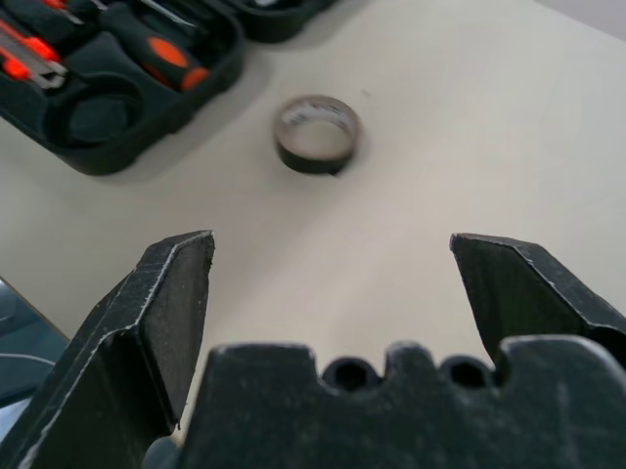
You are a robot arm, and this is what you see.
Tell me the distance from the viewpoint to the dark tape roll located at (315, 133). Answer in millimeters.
About 250 mm from the camera.
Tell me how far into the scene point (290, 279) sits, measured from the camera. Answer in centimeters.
21.7 cm from the camera.
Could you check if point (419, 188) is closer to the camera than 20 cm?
No.
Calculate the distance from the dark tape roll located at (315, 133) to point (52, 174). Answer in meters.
Around 0.166 m, point to point.
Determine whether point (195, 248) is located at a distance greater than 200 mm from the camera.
No.
